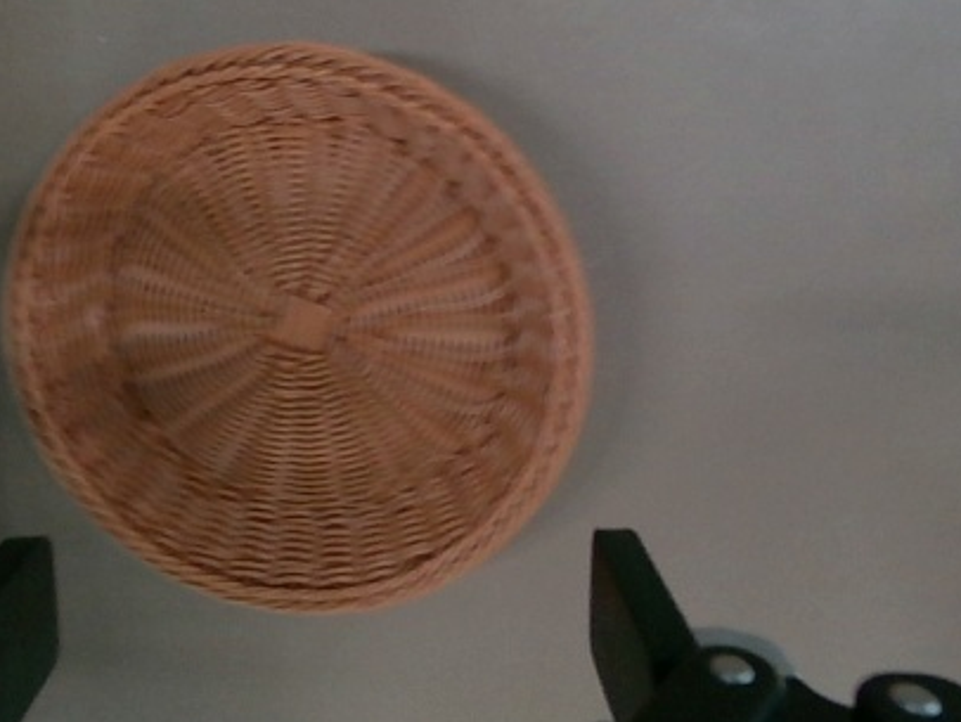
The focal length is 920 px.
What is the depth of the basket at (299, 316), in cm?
44.7
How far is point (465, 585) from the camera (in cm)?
53.0
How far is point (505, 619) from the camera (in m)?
0.533
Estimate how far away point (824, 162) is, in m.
0.473
